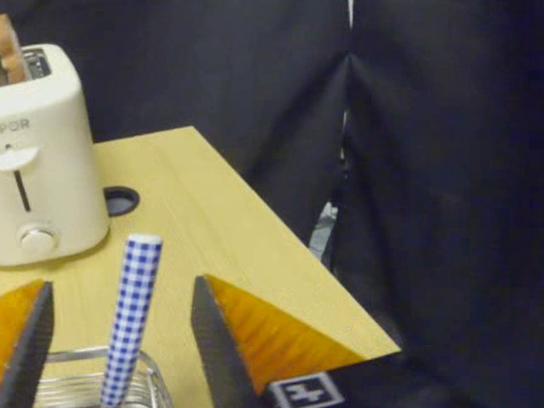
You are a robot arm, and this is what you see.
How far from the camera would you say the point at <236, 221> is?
~0.397 meters
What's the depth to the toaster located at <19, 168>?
~0.236 meters
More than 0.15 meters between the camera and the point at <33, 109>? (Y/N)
Y
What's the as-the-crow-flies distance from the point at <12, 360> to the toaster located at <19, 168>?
~0.204 meters
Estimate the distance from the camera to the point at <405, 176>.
~0.751 meters
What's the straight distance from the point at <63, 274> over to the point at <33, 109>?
~0.170 meters
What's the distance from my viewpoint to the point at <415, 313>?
~0.816 meters
